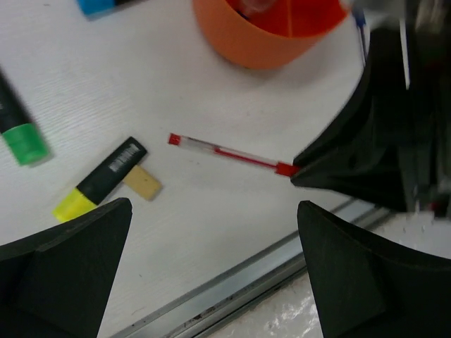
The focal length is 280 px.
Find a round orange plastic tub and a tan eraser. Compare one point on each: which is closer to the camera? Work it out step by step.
Round orange plastic tub: pixel (265, 41), depth ≈ 23.4 cm
Tan eraser: pixel (143, 183), depth ≈ 27.5 cm
Compare the depths: 23.4 < 27.5
Answer: round orange plastic tub
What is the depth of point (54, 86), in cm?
26.8
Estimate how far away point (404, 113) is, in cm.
10.1
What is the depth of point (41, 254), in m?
0.078
